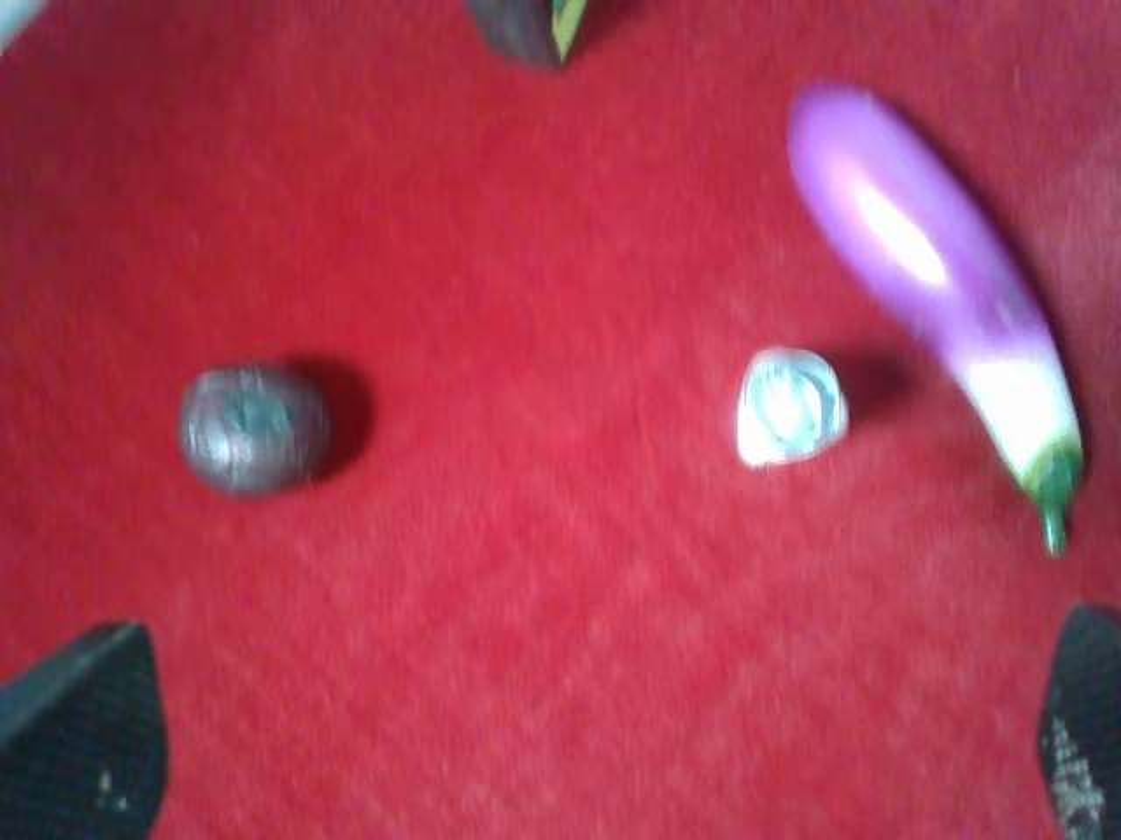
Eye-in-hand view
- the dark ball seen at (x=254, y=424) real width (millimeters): 56
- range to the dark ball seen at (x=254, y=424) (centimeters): 41
